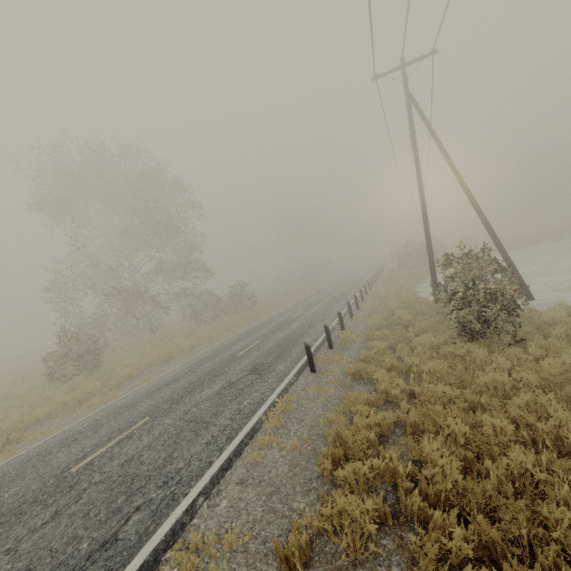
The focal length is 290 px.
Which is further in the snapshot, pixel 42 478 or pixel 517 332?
pixel 517 332

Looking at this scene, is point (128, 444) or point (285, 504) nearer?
point (285, 504)

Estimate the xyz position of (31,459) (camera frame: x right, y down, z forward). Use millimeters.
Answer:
(-6961, 4766, 7903)

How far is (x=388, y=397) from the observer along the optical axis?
7114mm

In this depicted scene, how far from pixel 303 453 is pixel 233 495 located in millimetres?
1504

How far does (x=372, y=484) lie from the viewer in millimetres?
4674

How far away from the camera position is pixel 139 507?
508cm

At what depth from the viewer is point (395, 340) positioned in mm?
10393

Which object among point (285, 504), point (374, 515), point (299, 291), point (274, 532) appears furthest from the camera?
point (299, 291)

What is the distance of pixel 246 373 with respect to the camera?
10753 millimetres

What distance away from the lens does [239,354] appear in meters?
13.6

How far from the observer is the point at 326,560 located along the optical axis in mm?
3662

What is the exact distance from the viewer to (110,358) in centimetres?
2093

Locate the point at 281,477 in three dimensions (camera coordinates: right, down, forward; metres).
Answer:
(-0.08, 3.52, 5.31)

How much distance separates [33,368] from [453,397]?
3264 cm

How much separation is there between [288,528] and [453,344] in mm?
6927

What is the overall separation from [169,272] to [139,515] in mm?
28440

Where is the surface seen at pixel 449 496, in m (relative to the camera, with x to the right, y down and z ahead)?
(2.15, 2.78, 3.83)

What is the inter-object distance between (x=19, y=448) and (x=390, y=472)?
11648 millimetres

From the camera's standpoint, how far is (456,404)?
20.2 feet

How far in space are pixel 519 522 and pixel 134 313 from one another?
25.7 metres

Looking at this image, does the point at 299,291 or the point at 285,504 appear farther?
the point at 299,291

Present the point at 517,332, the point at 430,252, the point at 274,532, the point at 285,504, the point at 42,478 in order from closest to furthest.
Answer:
1. the point at 274,532
2. the point at 285,504
3. the point at 42,478
4. the point at 517,332
5. the point at 430,252
